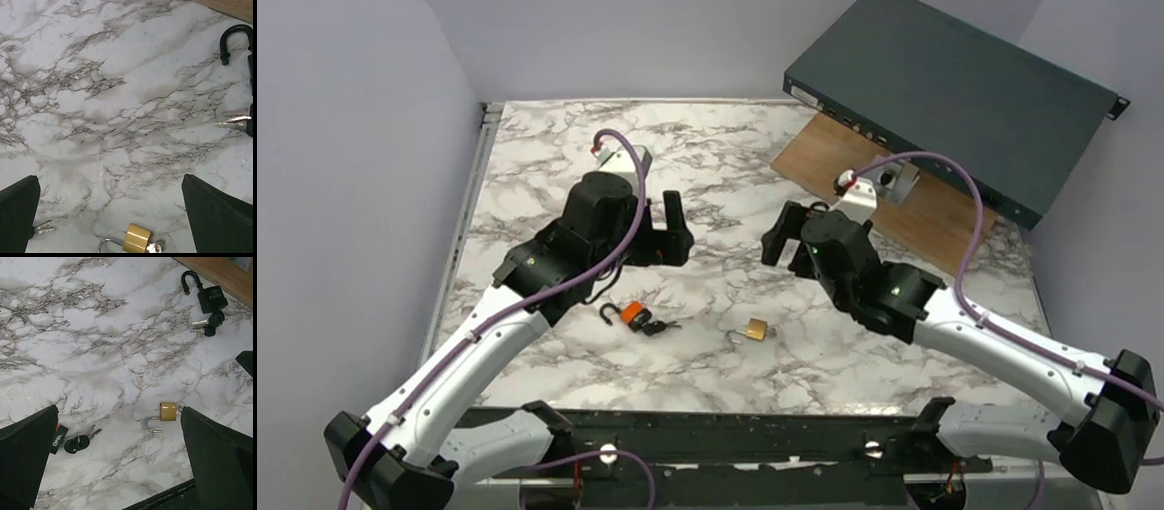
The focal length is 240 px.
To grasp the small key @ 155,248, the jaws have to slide right.
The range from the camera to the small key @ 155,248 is 31.2 centimetres.
